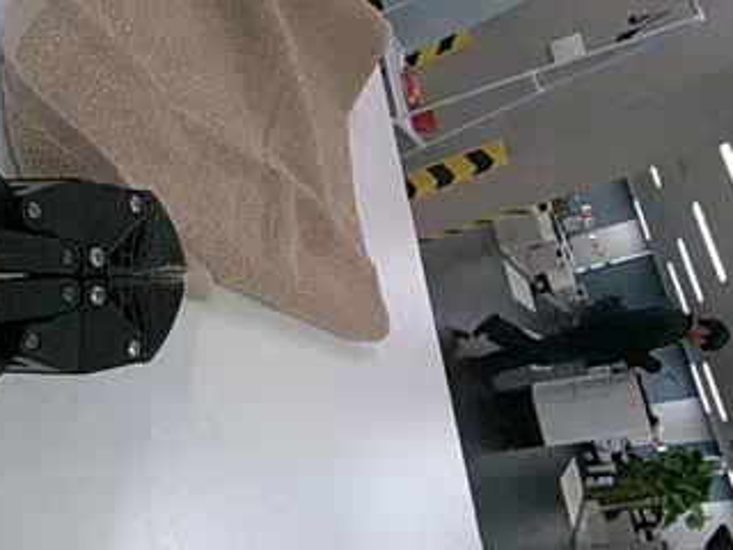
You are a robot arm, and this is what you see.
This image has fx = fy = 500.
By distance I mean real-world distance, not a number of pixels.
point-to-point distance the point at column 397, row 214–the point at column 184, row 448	43.6 centimetres
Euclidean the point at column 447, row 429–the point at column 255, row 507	33.7 centimetres
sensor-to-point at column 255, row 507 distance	28.0 centimetres
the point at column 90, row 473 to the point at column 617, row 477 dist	925.3 centimetres
